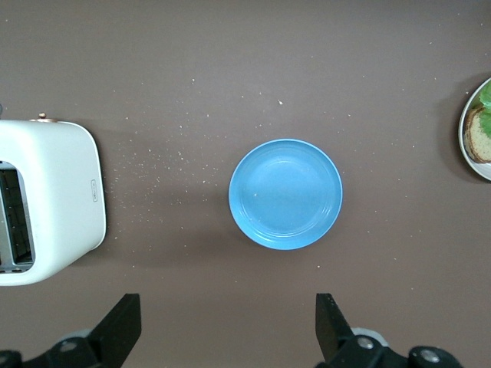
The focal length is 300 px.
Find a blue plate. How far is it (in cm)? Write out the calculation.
Position in the image: (286, 193)
Endpoints: (245, 234), (325, 154)
Size in the image = sqrt((325 - 245)**2 + (234 - 154)**2) = 113 px
Real size ~ 19.9 cm
Distance = focal length * real size / size in the image = 300 * 19.9 / 113 = 52.8 cm
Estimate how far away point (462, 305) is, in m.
0.583
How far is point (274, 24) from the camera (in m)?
0.494
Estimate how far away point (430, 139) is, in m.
0.526
